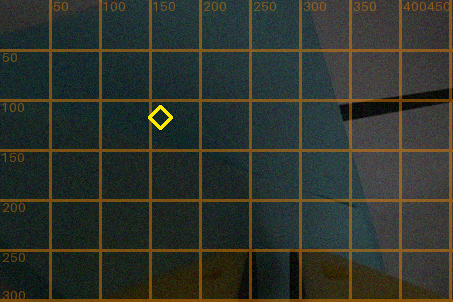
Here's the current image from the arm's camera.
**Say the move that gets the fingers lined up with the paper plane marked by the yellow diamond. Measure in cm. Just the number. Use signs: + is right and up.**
(-2.1, 3.0)

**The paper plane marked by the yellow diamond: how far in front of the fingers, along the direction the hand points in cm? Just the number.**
0.8

